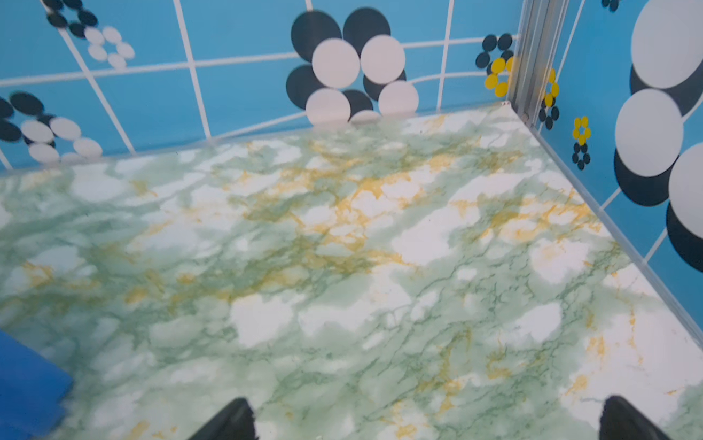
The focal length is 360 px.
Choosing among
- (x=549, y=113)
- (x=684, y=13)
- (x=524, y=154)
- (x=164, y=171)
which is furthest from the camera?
(x=549, y=113)

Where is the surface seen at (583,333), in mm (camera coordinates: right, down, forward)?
(172, 79, 241)

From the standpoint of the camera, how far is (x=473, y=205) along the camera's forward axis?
336mm

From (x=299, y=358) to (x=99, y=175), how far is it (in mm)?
301

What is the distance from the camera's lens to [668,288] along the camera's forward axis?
302 mm

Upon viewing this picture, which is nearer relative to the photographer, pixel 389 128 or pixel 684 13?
pixel 684 13

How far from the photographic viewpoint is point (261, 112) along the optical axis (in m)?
0.468

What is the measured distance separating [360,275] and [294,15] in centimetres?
28.1

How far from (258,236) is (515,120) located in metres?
0.325

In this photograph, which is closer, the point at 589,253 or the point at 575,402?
the point at 575,402

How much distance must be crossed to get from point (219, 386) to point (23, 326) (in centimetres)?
15.7

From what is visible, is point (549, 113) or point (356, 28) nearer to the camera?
point (356, 28)

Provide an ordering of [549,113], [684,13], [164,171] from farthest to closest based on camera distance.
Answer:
[549,113] → [164,171] → [684,13]

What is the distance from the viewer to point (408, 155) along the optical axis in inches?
15.49

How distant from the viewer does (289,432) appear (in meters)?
0.232

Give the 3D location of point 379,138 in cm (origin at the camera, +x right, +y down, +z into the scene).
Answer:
(3.6, -8.9, 41.9)

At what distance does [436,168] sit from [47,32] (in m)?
0.393

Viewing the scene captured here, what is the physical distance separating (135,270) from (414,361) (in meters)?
0.236

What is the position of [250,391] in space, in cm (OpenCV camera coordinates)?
(-6.2, 10.4, 25.1)

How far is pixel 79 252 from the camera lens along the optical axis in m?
0.348

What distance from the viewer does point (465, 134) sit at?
409 millimetres

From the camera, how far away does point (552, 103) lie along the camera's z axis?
1.428 feet

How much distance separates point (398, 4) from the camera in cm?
40.7
